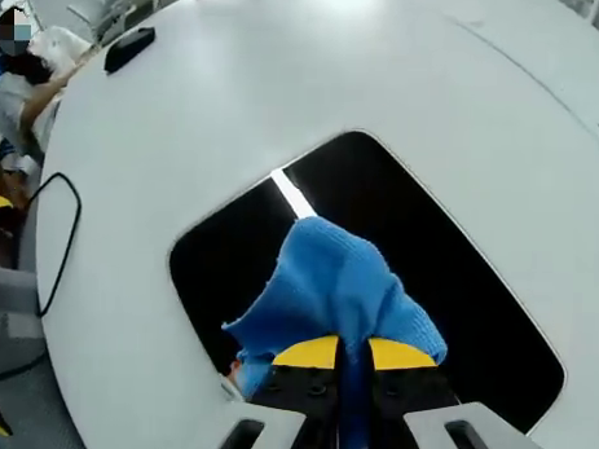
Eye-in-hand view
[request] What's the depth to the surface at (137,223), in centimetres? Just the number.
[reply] 18.3
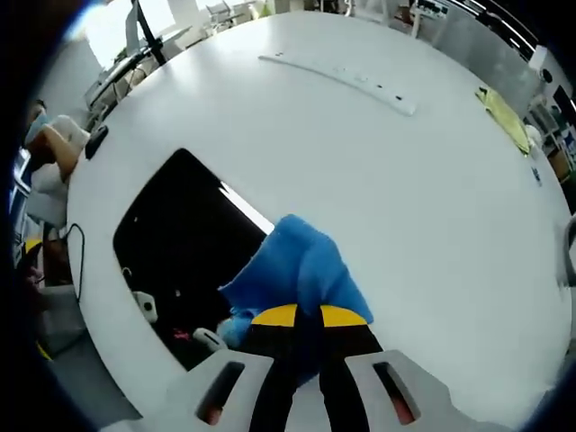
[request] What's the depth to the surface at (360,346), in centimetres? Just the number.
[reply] 6.4
